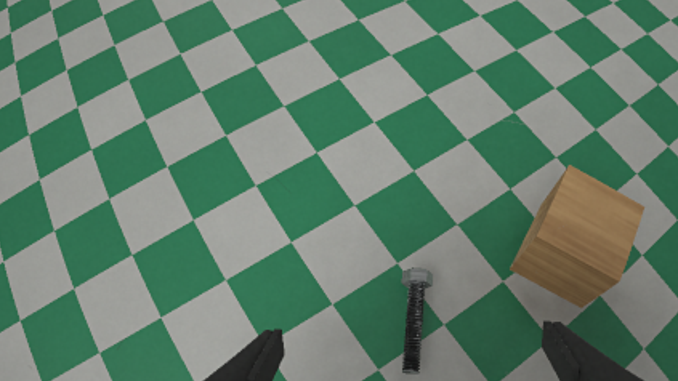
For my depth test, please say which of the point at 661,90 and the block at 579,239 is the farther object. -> the point at 661,90
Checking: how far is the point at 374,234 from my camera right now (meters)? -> 0.189 m
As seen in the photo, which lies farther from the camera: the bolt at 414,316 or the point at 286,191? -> the point at 286,191
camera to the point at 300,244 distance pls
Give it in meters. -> 0.188 m
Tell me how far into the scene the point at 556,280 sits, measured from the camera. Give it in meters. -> 0.167 m
